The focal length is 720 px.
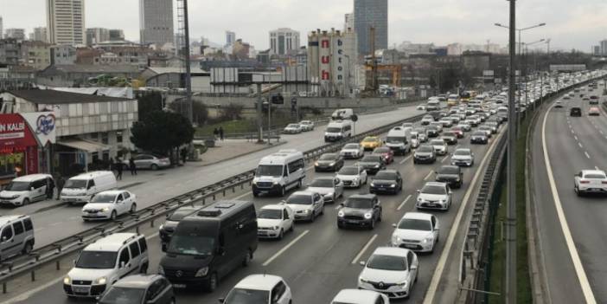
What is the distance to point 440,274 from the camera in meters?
20.4

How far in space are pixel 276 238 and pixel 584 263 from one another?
33.2 ft

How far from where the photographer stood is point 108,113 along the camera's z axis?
5141cm

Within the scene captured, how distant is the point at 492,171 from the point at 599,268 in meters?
16.5

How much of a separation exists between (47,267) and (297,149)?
3919 cm

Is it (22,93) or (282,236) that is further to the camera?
(22,93)

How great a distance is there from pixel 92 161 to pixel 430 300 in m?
35.0

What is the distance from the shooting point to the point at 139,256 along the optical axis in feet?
66.3

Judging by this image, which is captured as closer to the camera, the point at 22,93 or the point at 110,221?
the point at 110,221

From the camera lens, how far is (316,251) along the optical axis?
77.0 ft

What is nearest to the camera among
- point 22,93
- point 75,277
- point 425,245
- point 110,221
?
point 75,277

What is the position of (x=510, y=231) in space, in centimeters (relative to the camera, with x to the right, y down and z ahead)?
(397, 153, 1380)

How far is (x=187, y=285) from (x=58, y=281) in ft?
14.8

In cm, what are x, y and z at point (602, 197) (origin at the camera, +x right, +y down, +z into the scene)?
(1382, 208, 3328)

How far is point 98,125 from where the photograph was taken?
50.1m

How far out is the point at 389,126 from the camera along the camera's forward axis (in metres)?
76.9

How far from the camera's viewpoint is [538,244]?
78.0 ft

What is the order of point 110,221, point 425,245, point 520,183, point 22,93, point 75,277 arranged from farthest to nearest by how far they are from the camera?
1. point 22,93
2. point 520,183
3. point 110,221
4. point 425,245
5. point 75,277

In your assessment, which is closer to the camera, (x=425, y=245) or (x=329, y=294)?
(x=329, y=294)

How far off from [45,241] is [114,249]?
29.0 ft

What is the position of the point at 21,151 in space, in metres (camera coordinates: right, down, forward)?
(-16.07, -0.05, 40.94)

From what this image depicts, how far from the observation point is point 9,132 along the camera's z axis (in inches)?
1571

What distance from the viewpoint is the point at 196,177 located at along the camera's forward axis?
150 feet
